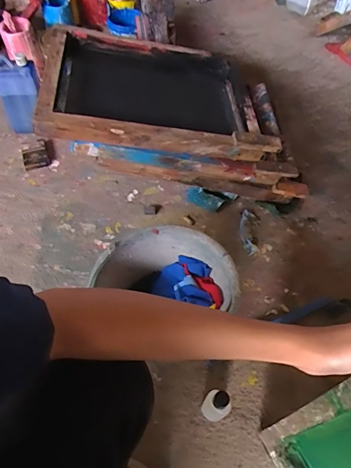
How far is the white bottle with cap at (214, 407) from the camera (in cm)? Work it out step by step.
Edges: (215, 389), (215, 422)
Actual span ~ 5.4 cm
Span in pixels = 422 - 389 = 33 px
Focal length ~ 370 px
Depth = focal length * actual span / span in pixels = 370 * 5.4 / 33 = 60.5 cm
